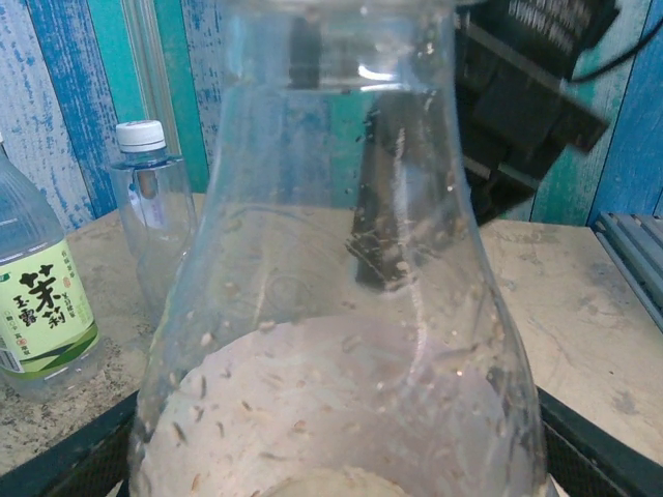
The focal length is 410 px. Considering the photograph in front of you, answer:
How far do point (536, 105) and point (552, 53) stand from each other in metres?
0.032

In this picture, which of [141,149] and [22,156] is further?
[22,156]

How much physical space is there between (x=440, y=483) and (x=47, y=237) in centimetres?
29.1

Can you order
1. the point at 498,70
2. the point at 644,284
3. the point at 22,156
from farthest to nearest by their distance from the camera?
1. the point at 22,156
2. the point at 644,284
3. the point at 498,70

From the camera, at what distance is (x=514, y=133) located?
134mm

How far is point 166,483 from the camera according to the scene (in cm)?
6.4

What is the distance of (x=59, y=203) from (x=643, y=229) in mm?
817

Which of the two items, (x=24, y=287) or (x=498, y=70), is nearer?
(x=498, y=70)

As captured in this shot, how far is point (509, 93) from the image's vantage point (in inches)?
5.01

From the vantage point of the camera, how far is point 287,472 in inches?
2.53

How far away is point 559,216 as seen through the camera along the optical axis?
2.034 feet

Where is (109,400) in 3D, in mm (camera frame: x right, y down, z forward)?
(-168, 113, 299)

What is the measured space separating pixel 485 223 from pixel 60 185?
605 mm

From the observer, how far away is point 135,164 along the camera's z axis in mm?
301

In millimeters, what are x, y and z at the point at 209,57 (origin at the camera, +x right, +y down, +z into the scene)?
(-205, -317, 664)

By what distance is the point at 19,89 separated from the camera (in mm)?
501

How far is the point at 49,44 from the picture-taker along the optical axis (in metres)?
0.533
